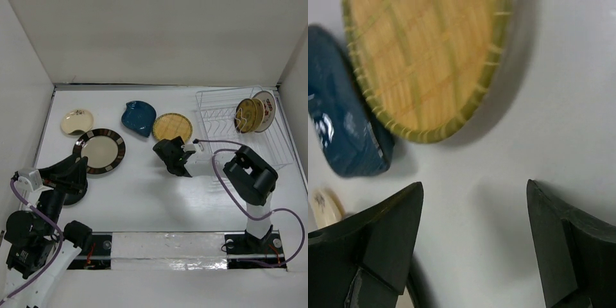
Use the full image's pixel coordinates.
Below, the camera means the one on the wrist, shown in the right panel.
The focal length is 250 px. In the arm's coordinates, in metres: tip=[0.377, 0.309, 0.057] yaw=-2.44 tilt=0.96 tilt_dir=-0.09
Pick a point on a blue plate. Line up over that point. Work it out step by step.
Blue plate: pixel (335, 109)
Going straight down, the gripper lands at: (503, 177)
Offset right in the picture ≈ -0.187 m
Offset up in the picture ≈ 0.039 m
Picture right, in the arm's axes = (cos(yaw), sin(yaw)) = (cos(-2.44), sin(-2.44)) = (-0.764, -0.645)
Picture up, in the arm's axes = (-sin(yaw), cos(yaw)) = (0.645, -0.764)
Move = offset right * picture right + offset up * picture up = -0.187 * (-0.764, -0.645) + 0.039 * (0.645, -0.764) = (0.168, 0.091) m
Goal = tip + move = (0.377, 0.309) + (0.168, 0.091) = (0.545, 0.400) m
Distance to move = sqrt(0.168^2 + 0.091^2) = 0.191 m
Lined up to begin with (within 0.02 m)? 0.191 >= 0.02, so no
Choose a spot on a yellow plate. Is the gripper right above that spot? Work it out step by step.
Yellow plate: pixel (424, 57)
Going straight down, the gripper lands at: (503, 177)
Offset right in the picture ≈ -0.068 m
Offset up in the picture ≈ 0.079 m
Picture right, in the arm's axes = (cos(yaw), sin(yaw)) = (cos(-2.44), sin(-2.44)) = (-0.764, -0.645)
Picture up, in the arm's axes = (-sin(yaw), cos(yaw)) = (0.645, -0.764)
Move = offset right * picture right + offset up * picture up = -0.068 * (-0.764, -0.645) + 0.079 * (0.645, -0.764) = (0.103, -0.016) m
Goal = tip + move = (0.377, 0.309) + (0.103, -0.016) = (0.480, 0.293) m
Distance to move = sqrt(0.103^2 + (-0.016)^2) = 0.104 m
Lined up (within 0.02 m)? 0.104 >= 0.02, so no
